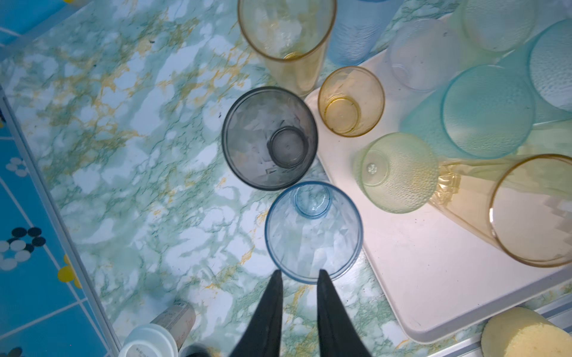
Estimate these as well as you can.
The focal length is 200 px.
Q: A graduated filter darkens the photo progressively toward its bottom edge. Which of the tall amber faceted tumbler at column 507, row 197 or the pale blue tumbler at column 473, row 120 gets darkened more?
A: the tall amber faceted tumbler
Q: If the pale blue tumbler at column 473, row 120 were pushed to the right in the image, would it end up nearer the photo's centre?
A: no
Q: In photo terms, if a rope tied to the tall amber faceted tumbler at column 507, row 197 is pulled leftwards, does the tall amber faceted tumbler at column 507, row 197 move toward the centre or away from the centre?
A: toward the centre
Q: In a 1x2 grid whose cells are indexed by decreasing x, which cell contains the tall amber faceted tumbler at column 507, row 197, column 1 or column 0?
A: column 0
